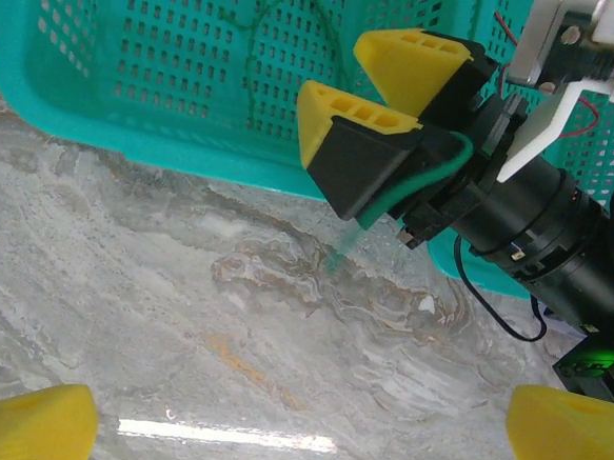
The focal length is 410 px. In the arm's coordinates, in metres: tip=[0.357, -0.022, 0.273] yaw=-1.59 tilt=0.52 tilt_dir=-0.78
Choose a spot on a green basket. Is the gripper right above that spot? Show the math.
Green basket: at (164, 138)
Where the gripper would land: (183, 275)
Gap right in the image ≈ -0.018 m
Gap up in the image ≈ 0.087 m
Image right, in the arm's axes = (cos(yaw), sin(yaw)) = (cos(-1.59), sin(-1.59)) = (-0.019, -1.000)
Image up, in the arm's axes = (-sin(yaw), cos(yaw)) = (1.000, -0.019)
Move = gap right * image right + gap up * image up = -0.018 * (-0.019, -1.000) + 0.087 * (1.000, -0.019) = (0.087, 0.016) m
New position = tip + move = (0.357, -0.022) + (0.087, 0.016) = (0.444, -0.006) m
Distance to move = sqrt(0.087^2 + 0.016^2) = 0.088 m
Lined up (within 0.02 m)? 0.088 >= 0.02, so no
